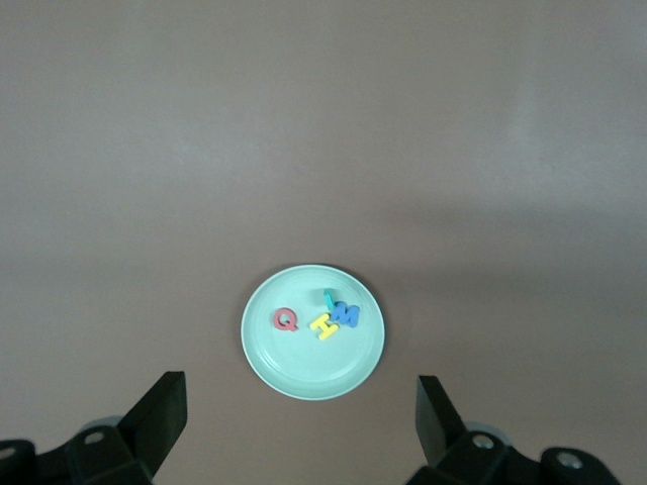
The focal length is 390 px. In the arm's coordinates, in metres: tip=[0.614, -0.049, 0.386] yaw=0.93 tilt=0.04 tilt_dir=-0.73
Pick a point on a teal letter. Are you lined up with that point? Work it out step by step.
Teal letter: pixel (329, 299)
Where the gripper would land: (320, 254)
Offset right in the image ~ 0.010 m
Offset up in the image ~ -0.056 m
Image right, in the arm's axes = (cos(yaw), sin(yaw)) = (cos(0.93), sin(0.93)) = (0.598, 0.802)
Image up, in the arm's axes = (-sin(yaw), cos(yaw)) = (-0.802, 0.598)
Move = offset right * image right + offset up * image up = 0.010 * (0.598, 0.802) + (-0.056) * (-0.802, 0.598) = (0.051, -0.025) m
Goal = tip + move = (0.614, -0.049) + (0.051, -0.025) = (0.665, -0.074) m
Distance to move = sqrt(0.051**2 + (-0.025)**2) = 0.057 m
Lined up (within 0.02 m)? 0.057 >= 0.02, so no
